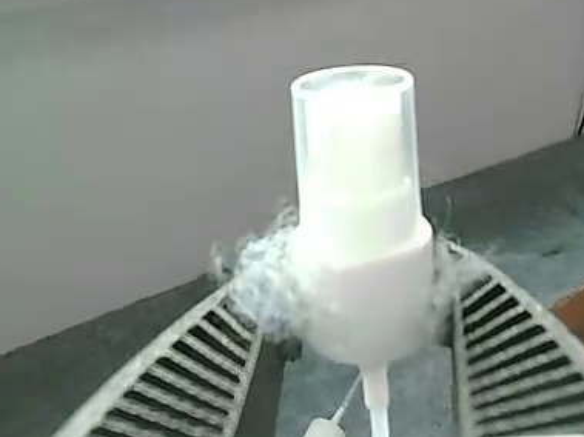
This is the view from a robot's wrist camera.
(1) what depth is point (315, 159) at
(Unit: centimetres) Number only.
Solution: 10.7
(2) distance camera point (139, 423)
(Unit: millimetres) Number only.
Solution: 96
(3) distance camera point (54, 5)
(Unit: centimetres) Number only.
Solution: 42.5
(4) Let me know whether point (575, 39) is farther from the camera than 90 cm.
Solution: No
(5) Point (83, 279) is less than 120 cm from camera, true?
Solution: Yes
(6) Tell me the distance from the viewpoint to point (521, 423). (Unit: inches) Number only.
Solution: 3.5
